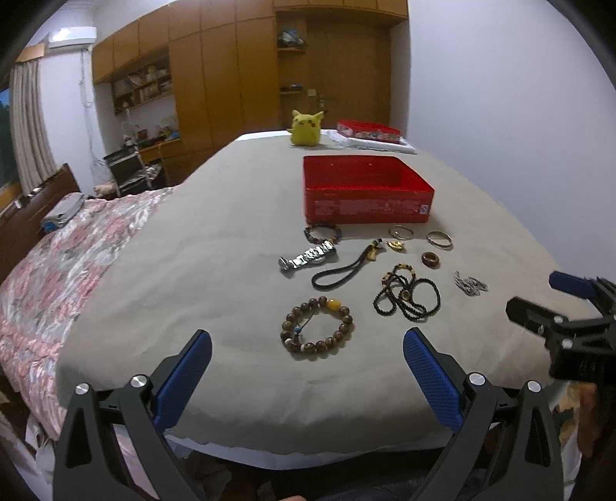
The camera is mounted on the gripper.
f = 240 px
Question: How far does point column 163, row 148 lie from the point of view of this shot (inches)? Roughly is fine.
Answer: 82

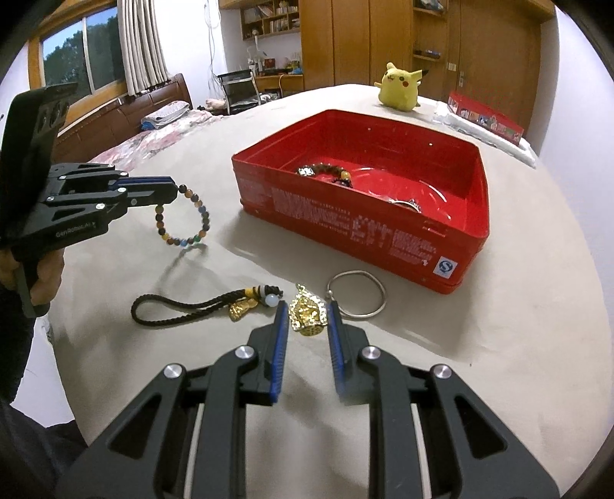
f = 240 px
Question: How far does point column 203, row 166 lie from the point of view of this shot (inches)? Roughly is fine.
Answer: 14

